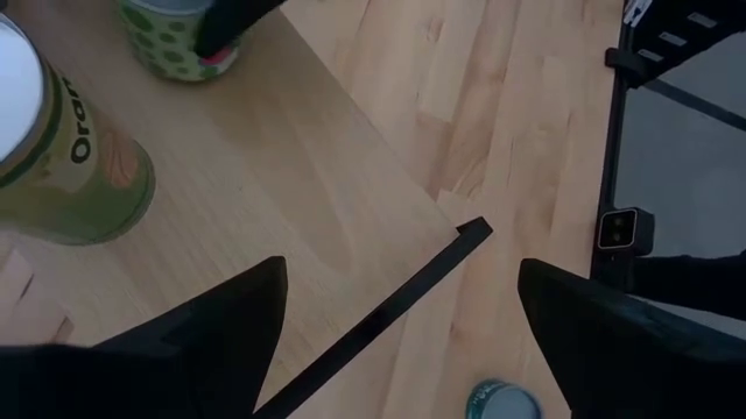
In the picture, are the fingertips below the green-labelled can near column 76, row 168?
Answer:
Yes.
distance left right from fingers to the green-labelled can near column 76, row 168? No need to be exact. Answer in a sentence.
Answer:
The lateral shift required before the jaws line up with the green-labelled can near column 76, row 168 is 12 centimetres left.
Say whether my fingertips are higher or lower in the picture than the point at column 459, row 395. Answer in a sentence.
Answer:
The fingertips are higher in the picture.
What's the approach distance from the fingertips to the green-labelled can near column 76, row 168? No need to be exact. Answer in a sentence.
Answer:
The fingertips would come level with the green-labelled can near column 76, row 168 after a forward move of 4 centimetres.
